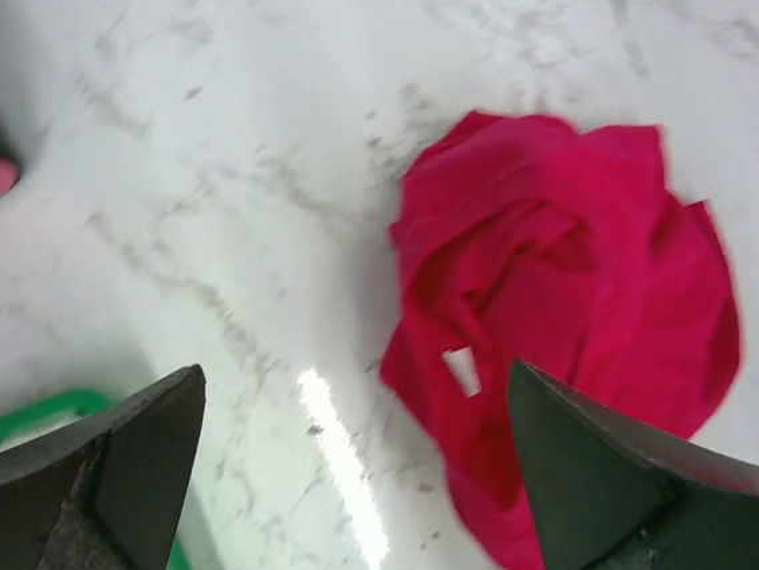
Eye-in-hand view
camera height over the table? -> About 361 mm
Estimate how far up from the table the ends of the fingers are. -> About 212 mm
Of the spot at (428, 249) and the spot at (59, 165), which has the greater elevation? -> The spot at (428, 249)
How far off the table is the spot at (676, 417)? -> About 45 mm
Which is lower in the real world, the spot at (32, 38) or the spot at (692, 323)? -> The spot at (32, 38)
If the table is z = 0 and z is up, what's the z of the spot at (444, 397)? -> About 76 mm
